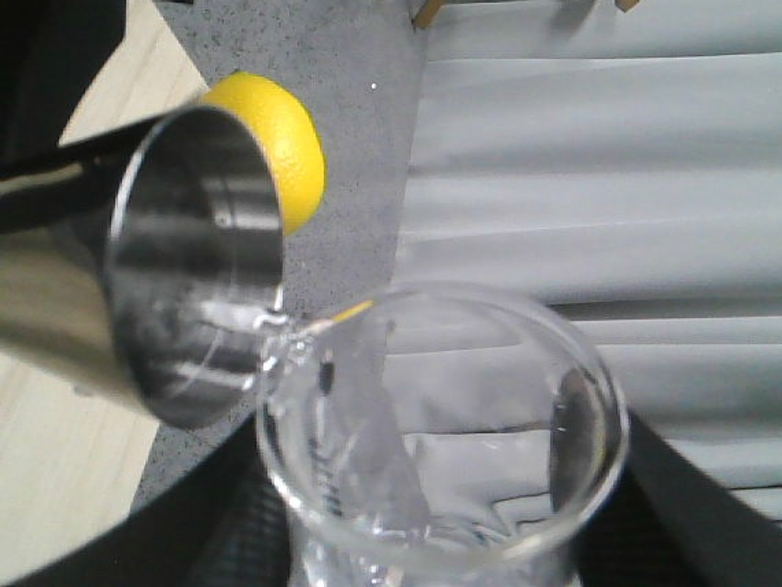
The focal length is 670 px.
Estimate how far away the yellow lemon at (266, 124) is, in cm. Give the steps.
Physical size ≈ 7.6 cm
Edge pixels: (235, 73), (317, 206)
Size in pixels = sqrt((317 - 235)^2 + (206 - 73)^2) = 156 px
Depth = focal length * physical size / size in pixels = 670 * 7.6 / 156 = 32.6 cm
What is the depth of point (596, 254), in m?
0.678
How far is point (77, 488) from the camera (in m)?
0.268
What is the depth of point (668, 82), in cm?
76.2
